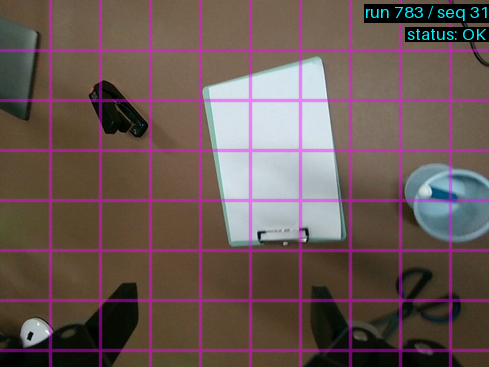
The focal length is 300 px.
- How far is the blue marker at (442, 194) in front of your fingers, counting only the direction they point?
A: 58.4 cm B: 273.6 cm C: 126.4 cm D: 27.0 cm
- D
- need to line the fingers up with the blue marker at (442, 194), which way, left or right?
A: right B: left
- A
